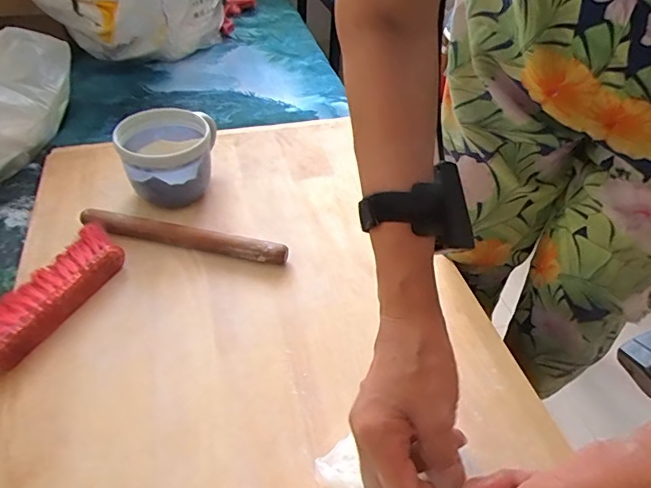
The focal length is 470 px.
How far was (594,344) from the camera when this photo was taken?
0.59m

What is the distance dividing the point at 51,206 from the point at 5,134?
4.87 inches

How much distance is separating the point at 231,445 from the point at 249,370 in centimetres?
7.7

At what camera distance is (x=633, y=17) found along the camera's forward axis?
1.209ft

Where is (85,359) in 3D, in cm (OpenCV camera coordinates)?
(-24.5, 11.8, 47.8)

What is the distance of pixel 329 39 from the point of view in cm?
147.5

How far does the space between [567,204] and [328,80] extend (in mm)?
593

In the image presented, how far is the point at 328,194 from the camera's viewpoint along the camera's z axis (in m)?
0.68

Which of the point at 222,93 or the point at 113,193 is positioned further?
the point at 222,93

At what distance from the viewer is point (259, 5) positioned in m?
1.22

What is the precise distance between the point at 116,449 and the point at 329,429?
189mm

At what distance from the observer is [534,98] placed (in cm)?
44.4

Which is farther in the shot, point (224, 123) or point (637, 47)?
point (224, 123)

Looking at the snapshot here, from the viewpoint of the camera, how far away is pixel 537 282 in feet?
1.90

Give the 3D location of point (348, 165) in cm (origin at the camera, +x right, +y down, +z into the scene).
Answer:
(3.5, -12.1, 71.8)

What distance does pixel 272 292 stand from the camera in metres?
0.54

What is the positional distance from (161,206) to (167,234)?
0.239 feet

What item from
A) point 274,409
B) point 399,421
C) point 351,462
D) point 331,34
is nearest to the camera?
point 399,421

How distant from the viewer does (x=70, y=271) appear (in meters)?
0.51

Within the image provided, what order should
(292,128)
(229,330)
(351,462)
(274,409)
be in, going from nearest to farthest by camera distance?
(351,462) < (274,409) < (229,330) < (292,128)

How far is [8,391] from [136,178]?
0.28m

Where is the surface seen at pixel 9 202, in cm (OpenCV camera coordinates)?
(-43.3, -5.7, 64.4)
